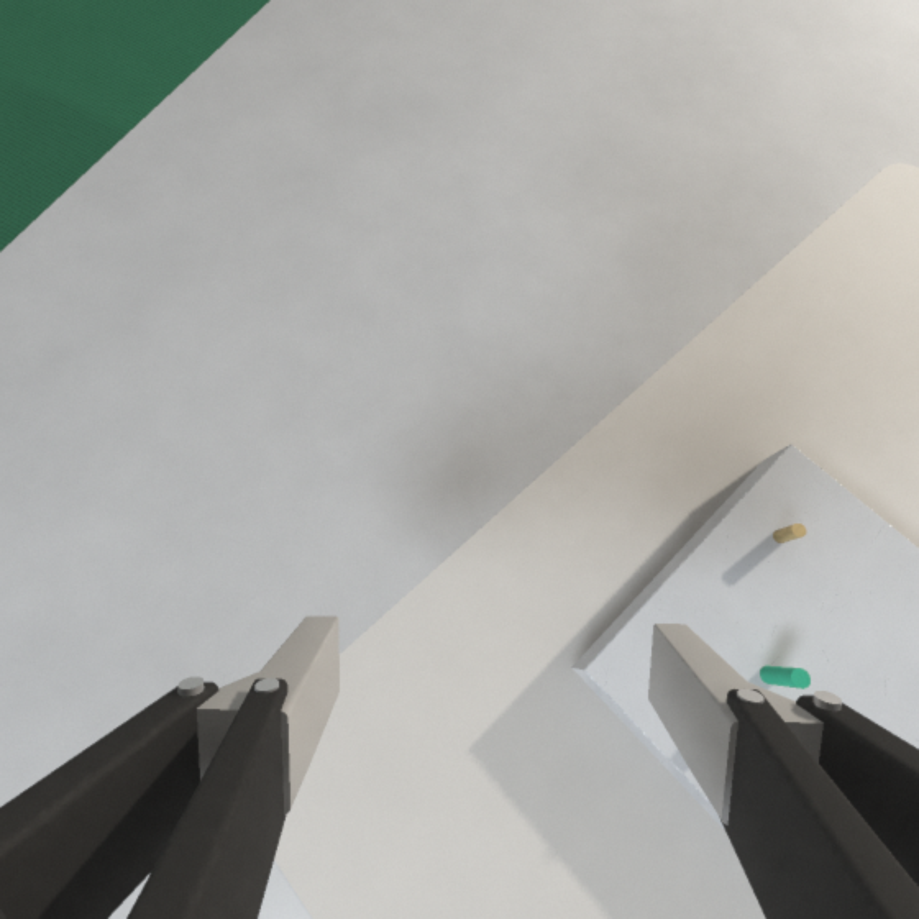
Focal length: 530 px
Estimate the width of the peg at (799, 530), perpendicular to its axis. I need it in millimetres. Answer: 6
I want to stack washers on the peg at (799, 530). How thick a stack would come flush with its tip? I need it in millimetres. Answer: 14
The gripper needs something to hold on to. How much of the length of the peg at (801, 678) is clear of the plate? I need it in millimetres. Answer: 21
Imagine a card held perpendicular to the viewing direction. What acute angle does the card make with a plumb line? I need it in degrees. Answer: 71
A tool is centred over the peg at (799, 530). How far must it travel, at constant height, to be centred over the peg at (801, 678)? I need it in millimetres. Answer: 56
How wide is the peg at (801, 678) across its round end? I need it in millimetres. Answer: 7
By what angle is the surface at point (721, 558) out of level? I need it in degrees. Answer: 0
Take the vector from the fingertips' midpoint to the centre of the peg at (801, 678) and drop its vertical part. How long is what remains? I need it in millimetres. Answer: 111
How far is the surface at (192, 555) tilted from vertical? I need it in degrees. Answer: 90
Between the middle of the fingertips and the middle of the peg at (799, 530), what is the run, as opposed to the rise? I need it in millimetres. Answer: 134
